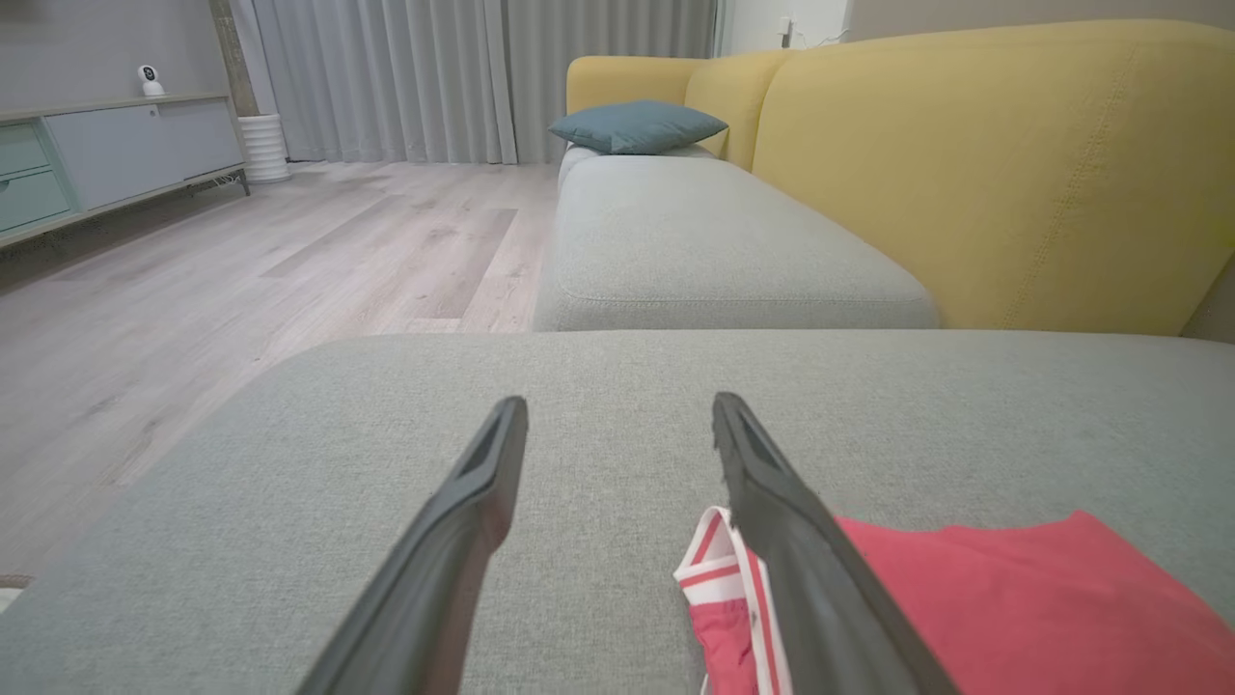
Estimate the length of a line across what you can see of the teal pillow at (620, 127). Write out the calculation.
Actual size ≈ 66.0 cm
Edges: (549, 127), (727, 127)
Apparent size = 727 − 549 = 178 px
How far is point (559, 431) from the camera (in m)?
0.304
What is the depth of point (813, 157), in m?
1.104
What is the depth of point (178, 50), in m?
2.298
